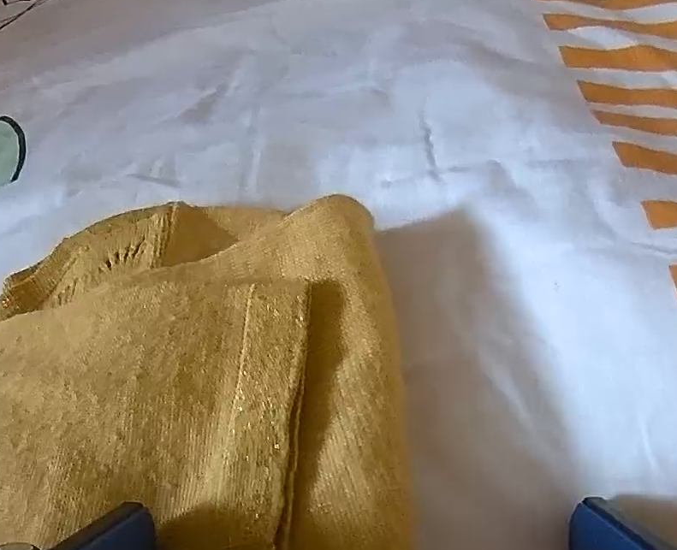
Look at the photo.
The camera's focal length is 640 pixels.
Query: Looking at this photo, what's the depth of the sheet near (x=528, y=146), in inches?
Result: From the viewpoint of this photo, the sheet near (x=528, y=146) is 7.8 inches away.
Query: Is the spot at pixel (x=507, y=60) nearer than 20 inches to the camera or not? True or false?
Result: true
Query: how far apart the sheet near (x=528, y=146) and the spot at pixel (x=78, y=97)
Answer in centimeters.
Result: The sheet near (x=528, y=146) and the spot at pixel (x=78, y=97) are 24.0 centimeters apart.
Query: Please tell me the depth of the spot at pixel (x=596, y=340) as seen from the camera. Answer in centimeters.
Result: From where the picture was taken, the spot at pixel (x=596, y=340) is about 14.3 centimeters away.
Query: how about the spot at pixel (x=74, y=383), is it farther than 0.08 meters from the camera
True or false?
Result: true
